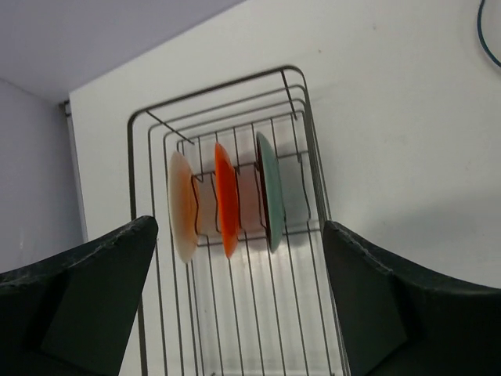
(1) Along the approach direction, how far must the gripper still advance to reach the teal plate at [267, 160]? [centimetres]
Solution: 16.4 cm forward.
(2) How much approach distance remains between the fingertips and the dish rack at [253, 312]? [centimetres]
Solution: Still 6.3 cm.
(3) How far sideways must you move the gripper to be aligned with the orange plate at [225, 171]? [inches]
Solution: Roughly 1.0 in to the left.
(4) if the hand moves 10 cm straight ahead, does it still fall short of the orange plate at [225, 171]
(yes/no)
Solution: Yes.
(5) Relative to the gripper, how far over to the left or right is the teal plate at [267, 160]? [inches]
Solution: Approximately 0.9 in to the right.
